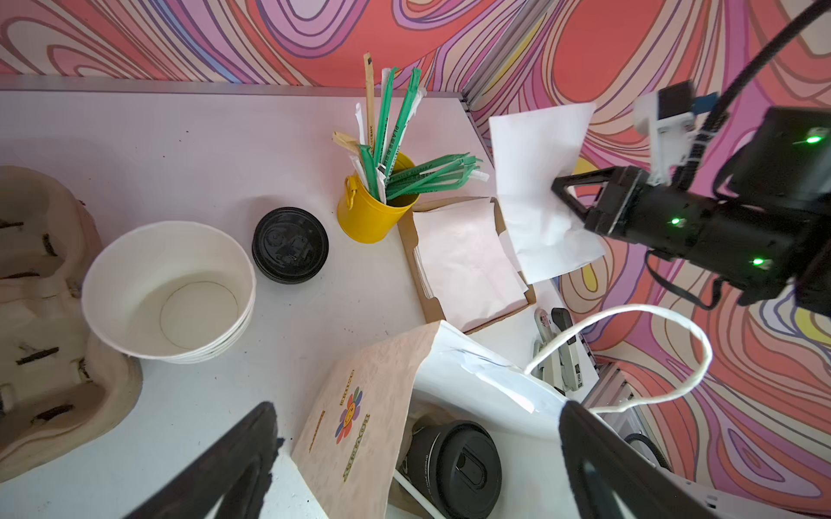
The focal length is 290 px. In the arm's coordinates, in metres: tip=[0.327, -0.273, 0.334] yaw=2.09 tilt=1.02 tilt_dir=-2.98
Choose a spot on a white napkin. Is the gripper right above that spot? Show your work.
White napkin: pixel (538, 139)
Spot straight below the gripper: (283, 410)
Error right in the image ≈ 0.216 m
Error up in the image ≈ 0.291 m
Image right, in the arm's axes = (cos(yaw), sin(yaw)) = (cos(2.09), sin(2.09)) = (-0.496, 0.868)
Image up, in the arm's axes = (-sin(yaw), cos(yaw)) = (-0.868, -0.496)
Move = error right × image right + error up × image up = 0.216 × (-0.496, 0.868) + 0.291 × (-0.868, -0.496) = (-0.360, 0.043) m
Target = tip + move = (0.327, -0.273) + (-0.360, 0.043) = (-0.033, -0.230) m
Distance to move = √((-0.360)² + 0.043²) = 0.363 m
Lined up (within 0.02 m)? 0.363 ≥ 0.02, so no
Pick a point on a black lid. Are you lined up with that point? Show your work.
Black lid: pixel (290, 245)
Spot straight below the gripper: (283, 410)
Error right in the image ≈ -0.031 m, ignoring height (the point only appears right of the landing spot because of the viewpoint)
Error up in the image ≈ 0.184 m
Image right, in the arm's axes = (cos(yaw), sin(yaw)) = (cos(2.09), sin(2.09)) = (-0.496, 0.868)
Image up, in the arm's axes = (-sin(yaw), cos(yaw)) = (-0.868, -0.496)
Move = error right × image right + error up × image up = -0.031 × (-0.496, 0.868) + 0.184 × (-0.868, -0.496) = (-0.144, -0.118) m
Target = tip + move = (0.327, -0.273) + (-0.144, -0.118) = (0.183, -0.391) m
Distance to move = √((-0.144)² + (-0.118)²) = 0.186 m
Lined up (within 0.02 m)? 0.186 ≥ 0.02, so no
